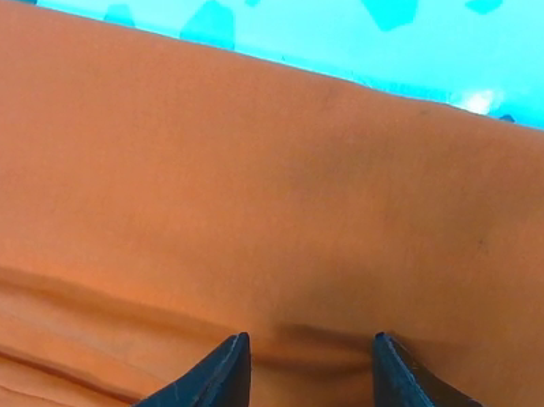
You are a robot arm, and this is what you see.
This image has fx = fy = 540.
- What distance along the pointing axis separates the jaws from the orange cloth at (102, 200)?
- roughly 50 mm
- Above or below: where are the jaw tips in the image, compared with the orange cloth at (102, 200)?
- below
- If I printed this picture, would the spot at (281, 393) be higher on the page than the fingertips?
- no
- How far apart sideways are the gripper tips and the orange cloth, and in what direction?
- left 67 mm
